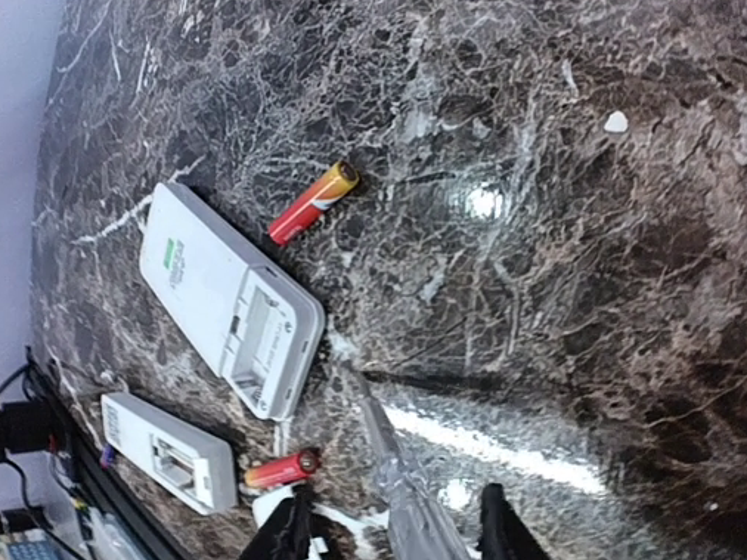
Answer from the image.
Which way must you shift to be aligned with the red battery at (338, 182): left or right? Left
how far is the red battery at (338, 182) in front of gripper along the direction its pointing 10.0 cm
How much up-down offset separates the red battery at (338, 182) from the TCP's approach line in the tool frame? 4.0 cm up
